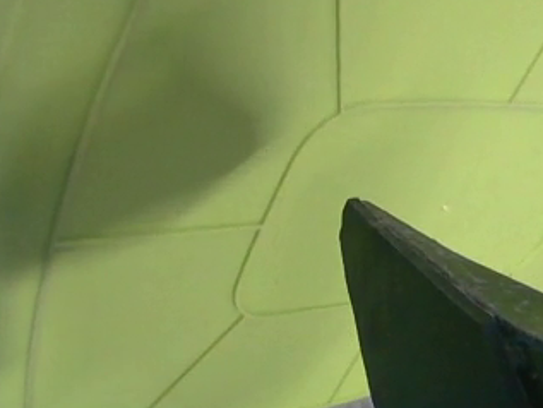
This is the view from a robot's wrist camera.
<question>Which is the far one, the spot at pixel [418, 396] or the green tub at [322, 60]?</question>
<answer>the green tub at [322, 60]</answer>
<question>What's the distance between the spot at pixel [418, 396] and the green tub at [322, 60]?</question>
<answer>82 mm</answer>
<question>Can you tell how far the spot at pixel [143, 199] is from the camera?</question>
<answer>164 mm</answer>
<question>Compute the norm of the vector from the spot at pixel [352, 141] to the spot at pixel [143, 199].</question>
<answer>62 mm</answer>
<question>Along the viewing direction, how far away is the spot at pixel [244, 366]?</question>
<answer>243 mm</answer>
